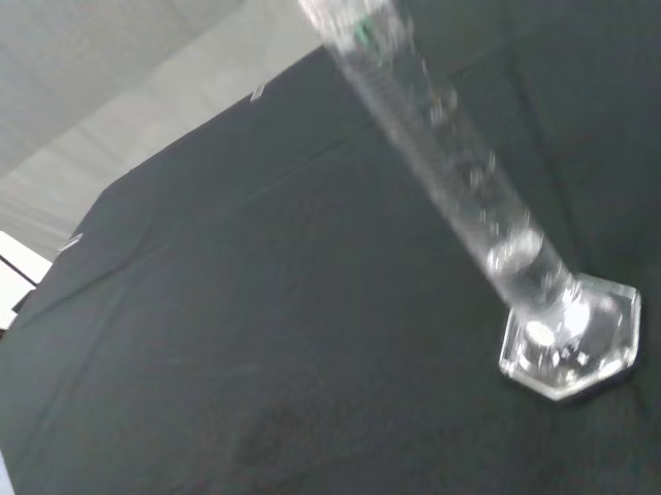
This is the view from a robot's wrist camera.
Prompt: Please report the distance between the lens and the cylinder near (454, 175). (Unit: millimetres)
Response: 215

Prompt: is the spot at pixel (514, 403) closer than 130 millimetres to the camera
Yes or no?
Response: No.

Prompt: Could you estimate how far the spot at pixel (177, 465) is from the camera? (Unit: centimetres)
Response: 37.7

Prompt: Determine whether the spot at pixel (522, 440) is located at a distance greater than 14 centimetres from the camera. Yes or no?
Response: Yes.

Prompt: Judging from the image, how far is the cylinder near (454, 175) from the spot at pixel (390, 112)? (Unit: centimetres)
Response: 3.2

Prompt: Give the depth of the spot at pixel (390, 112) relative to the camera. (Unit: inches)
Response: 8.0

